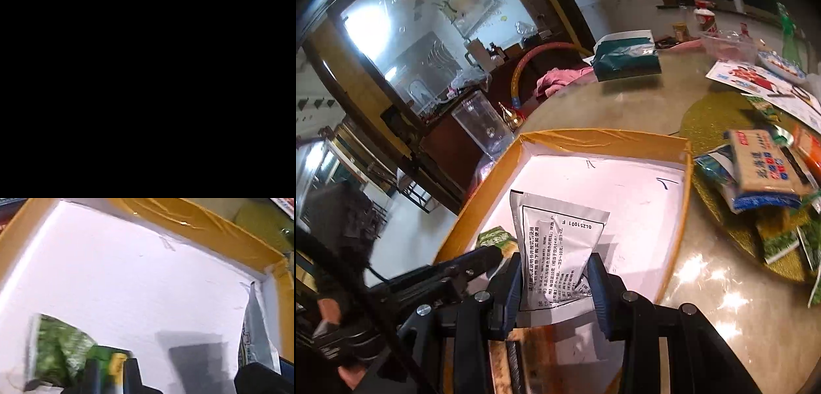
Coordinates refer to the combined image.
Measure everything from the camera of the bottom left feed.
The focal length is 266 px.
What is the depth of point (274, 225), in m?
0.350
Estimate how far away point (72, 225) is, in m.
0.212
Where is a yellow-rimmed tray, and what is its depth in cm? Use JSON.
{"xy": [172, 201], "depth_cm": 21.2}
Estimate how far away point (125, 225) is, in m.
0.227
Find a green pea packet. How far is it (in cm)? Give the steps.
Location: (65, 356)
Edge pixels: (51, 386), (65, 322)
Size in the image = sqrt((65 - 51)**2 + (386 - 322)**2) = 66 px
Physical size ~ 3.6 cm
Distance from the camera = focal length * physical size / size in the image = 266 * 3.6 / 66 = 14.5 cm
